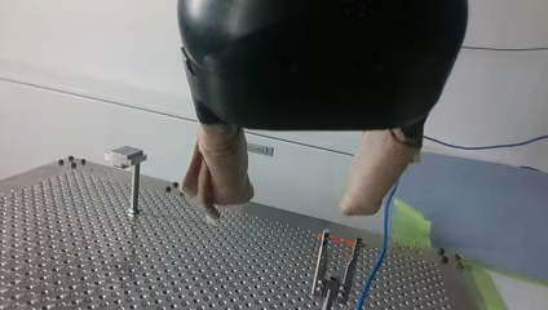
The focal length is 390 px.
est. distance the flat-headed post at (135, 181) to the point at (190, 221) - 11.3 centimetres
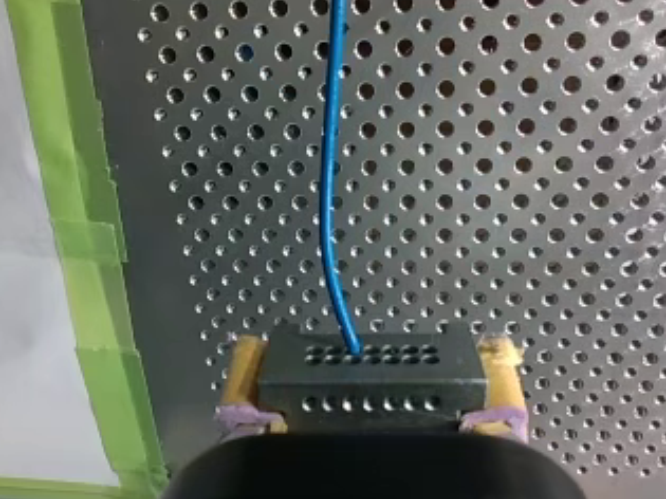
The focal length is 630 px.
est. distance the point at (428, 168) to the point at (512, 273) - 7.9 centimetres
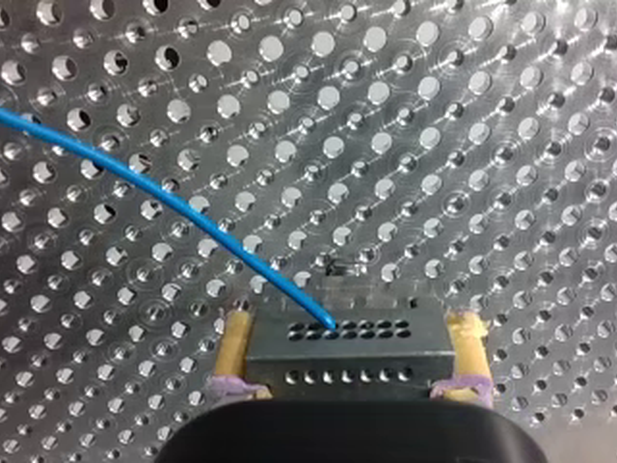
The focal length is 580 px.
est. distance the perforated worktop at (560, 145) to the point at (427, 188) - 5.8 centimetres
